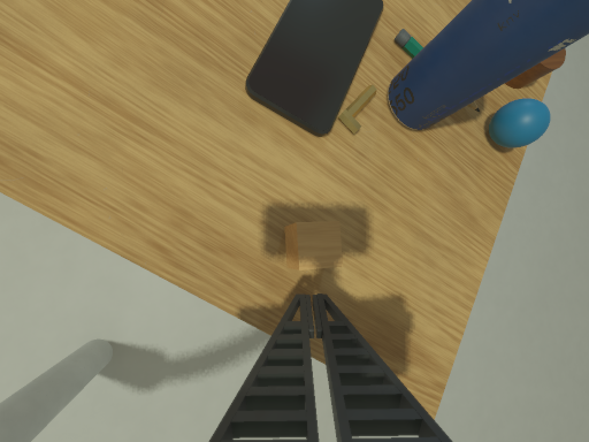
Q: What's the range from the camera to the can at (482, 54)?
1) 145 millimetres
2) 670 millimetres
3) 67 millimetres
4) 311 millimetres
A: 1
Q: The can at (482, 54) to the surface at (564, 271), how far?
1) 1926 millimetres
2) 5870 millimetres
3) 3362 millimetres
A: 1
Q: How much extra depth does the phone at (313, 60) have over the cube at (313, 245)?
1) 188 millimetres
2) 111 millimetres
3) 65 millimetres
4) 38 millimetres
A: 4
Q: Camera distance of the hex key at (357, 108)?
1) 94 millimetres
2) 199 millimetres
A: 2
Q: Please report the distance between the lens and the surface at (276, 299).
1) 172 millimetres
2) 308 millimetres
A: 1
